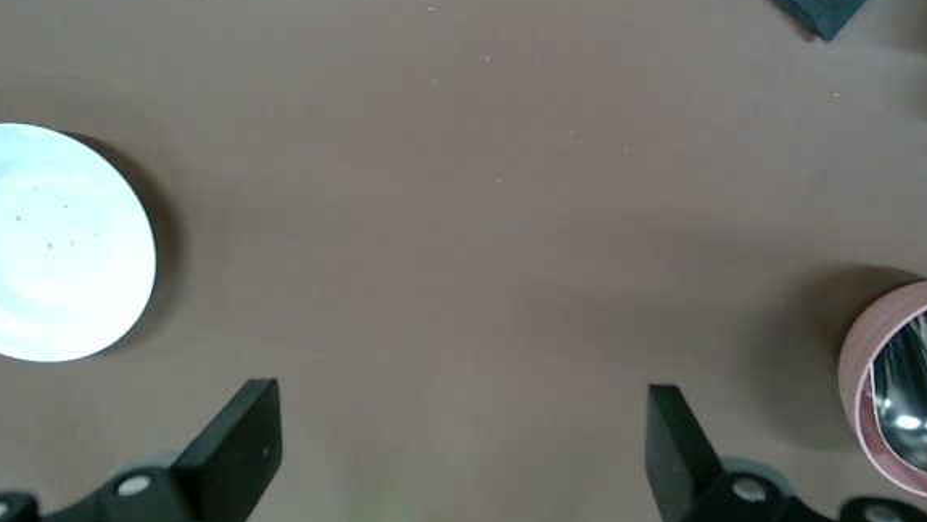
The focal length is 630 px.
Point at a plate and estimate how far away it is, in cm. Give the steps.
Location: (71, 229)
Edges: (73, 139), (73, 358)
Span in pixels = 358 - 139 = 219 px
True span ≈ 20.6 cm
Depth = focal length * true span / span in pixels = 630 * 20.6 / 219 = 59.3 cm
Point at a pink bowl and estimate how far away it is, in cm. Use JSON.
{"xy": [889, 313], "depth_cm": 53.5}
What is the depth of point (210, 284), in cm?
60.1
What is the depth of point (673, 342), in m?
0.614
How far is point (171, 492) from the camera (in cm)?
10.7
